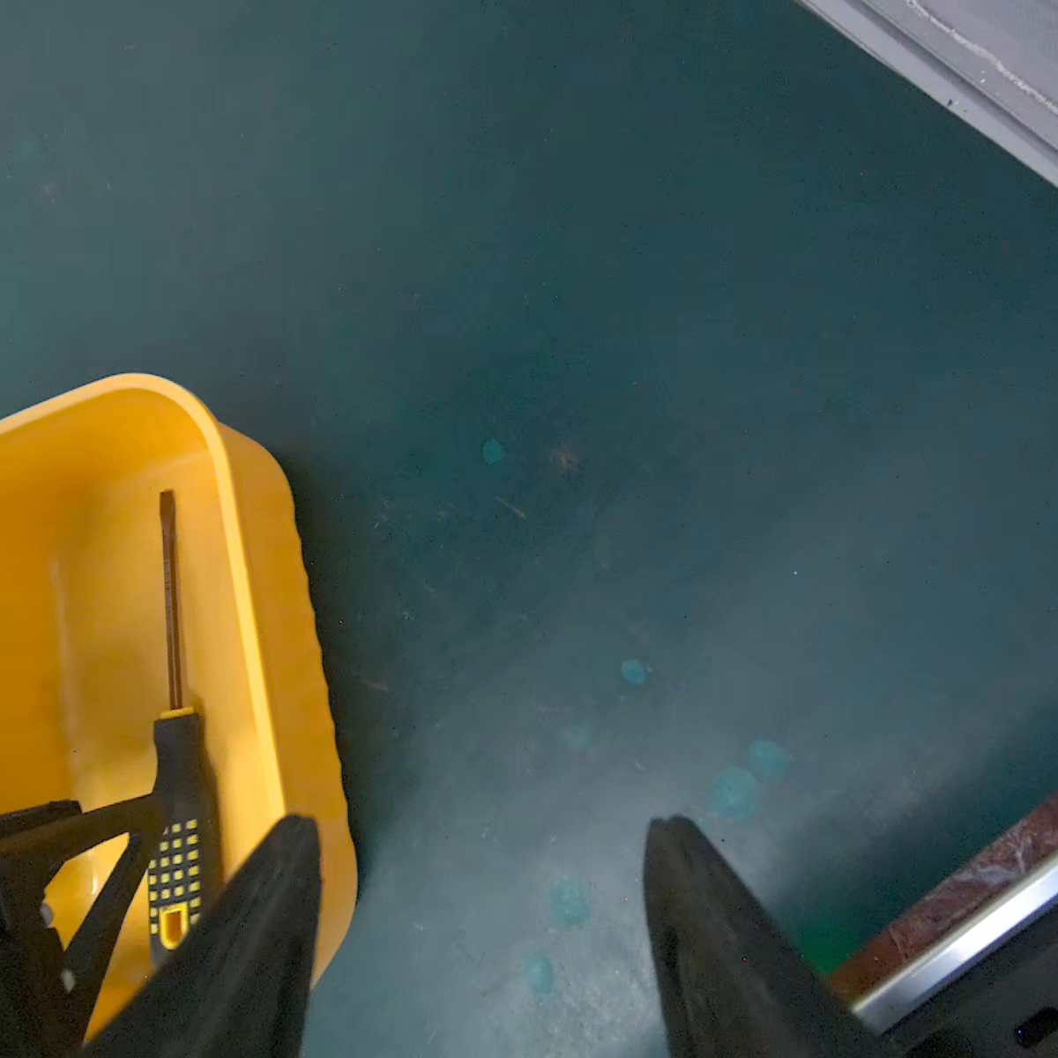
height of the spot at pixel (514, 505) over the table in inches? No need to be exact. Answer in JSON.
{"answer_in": 0}
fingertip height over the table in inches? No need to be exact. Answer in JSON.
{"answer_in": 6}
